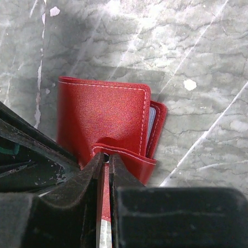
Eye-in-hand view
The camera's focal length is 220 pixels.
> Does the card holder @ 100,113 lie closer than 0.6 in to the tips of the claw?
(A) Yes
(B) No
B
